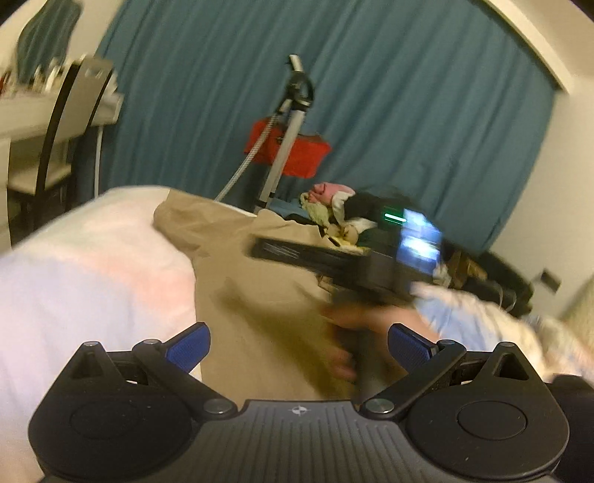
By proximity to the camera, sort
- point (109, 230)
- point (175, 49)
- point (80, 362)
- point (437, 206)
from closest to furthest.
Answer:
point (80, 362) → point (109, 230) → point (175, 49) → point (437, 206)

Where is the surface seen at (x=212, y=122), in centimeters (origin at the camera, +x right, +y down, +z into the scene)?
(-47.8, -75.1, 134.2)

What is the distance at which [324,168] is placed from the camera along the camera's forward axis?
5.020 feet

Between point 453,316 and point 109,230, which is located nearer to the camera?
point 109,230

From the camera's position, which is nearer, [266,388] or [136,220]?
[266,388]

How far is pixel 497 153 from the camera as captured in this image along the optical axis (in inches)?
58.29

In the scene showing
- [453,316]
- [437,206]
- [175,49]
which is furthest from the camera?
[437,206]

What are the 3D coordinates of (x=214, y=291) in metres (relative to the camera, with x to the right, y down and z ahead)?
(-0.114, 0.044, 0.360)

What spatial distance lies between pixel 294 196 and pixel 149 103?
3.420 ft

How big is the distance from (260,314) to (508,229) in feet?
7.13

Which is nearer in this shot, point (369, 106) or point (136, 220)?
point (136, 220)

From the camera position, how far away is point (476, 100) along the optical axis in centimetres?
131.0

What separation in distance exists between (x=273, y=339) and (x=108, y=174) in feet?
5.57

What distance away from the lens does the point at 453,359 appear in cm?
7.8

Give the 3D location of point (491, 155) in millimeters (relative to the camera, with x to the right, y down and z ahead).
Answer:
(1336, -715, 1492)

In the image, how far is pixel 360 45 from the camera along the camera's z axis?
1.18 metres

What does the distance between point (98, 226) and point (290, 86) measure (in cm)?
72.9

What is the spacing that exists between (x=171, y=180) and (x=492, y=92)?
2168mm

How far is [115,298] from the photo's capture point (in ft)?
0.88

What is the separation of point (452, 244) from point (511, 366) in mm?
1969

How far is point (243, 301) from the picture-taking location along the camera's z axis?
14.37 inches

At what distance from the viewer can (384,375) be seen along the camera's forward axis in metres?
0.23

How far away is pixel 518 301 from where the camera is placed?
122.4 centimetres
